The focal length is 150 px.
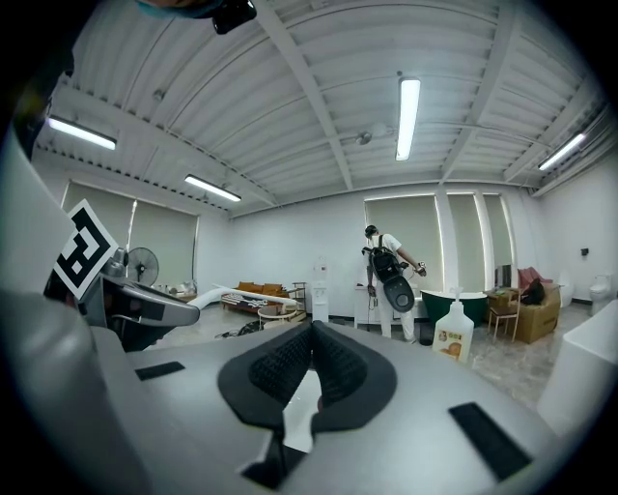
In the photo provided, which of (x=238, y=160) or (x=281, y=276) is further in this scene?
(x=281, y=276)

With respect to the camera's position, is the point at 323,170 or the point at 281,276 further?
the point at 281,276

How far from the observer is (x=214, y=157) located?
209.5 centimetres

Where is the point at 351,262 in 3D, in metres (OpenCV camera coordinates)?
(0.855, 0.293, 3.121)

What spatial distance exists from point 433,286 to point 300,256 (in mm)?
3081

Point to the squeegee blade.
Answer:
(241,293)

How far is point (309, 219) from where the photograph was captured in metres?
3.608

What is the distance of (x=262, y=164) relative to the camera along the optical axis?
244.4 centimetres

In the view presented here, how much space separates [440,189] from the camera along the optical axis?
8.350ft

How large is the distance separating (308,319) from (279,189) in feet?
10.516

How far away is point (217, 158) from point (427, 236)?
444.5 cm

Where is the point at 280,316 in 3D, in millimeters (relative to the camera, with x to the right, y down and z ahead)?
(-467, 1009, 2049)

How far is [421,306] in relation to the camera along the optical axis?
2.369 meters

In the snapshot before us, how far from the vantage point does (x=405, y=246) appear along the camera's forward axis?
2.826 metres

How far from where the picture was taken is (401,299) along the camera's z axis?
5.655 ft

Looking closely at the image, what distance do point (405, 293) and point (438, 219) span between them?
7.031ft

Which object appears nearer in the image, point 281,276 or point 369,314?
point 369,314

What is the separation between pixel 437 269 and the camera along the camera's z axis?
8.286 ft
